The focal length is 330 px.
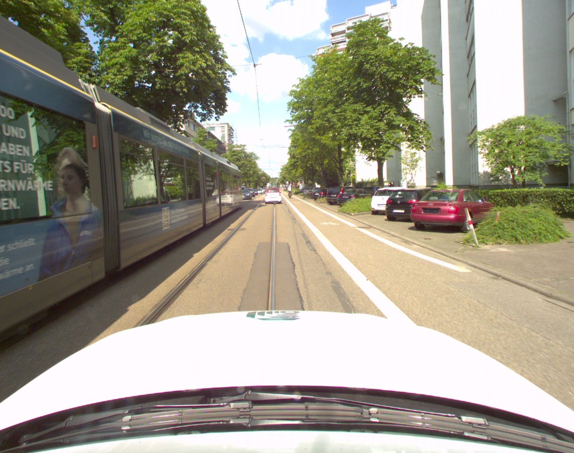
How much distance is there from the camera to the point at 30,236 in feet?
10.6

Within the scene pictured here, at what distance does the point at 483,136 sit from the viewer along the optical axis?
16954 mm

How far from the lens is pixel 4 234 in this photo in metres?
2.92

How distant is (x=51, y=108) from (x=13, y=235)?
59.0 inches

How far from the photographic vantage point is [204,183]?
11769 millimetres

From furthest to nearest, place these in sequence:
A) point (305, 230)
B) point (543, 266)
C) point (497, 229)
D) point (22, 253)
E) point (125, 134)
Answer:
1. point (305, 230)
2. point (497, 229)
3. point (543, 266)
4. point (125, 134)
5. point (22, 253)

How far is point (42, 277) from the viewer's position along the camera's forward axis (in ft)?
11.3

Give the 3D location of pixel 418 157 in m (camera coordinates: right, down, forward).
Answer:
(11.89, -6.32, 29.99)

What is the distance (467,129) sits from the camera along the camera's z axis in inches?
978

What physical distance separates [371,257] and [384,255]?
1.07 ft

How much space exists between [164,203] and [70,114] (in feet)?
11.6

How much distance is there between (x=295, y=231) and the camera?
11.6 m

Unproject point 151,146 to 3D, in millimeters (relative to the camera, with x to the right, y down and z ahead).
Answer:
(-2930, -1712, 6694)

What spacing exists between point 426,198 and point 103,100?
10415mm

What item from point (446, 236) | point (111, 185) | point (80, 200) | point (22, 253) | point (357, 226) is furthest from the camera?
point (357, 226)

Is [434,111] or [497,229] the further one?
[434,111]

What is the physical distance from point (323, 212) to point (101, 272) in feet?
55.7

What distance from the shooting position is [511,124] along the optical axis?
16364 millimetres

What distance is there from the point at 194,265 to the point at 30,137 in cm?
396

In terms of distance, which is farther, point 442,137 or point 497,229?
point 442,137

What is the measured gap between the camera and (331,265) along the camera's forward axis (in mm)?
6640

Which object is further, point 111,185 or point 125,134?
point 125,134

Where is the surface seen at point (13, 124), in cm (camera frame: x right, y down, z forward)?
(-267, -97, 291)
